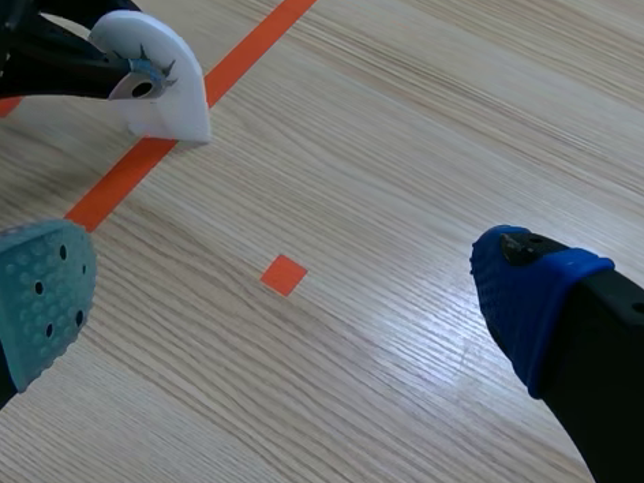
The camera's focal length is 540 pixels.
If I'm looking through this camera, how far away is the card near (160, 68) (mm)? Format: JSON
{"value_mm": 288}
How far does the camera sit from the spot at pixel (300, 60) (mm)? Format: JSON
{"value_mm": 378}
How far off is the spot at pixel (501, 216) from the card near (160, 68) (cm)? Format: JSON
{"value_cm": 21.8}
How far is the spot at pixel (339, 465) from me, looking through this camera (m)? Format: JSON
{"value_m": 0.261}
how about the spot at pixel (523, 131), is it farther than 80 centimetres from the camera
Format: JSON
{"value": false}
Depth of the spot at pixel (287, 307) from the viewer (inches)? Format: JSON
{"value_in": 11.6}
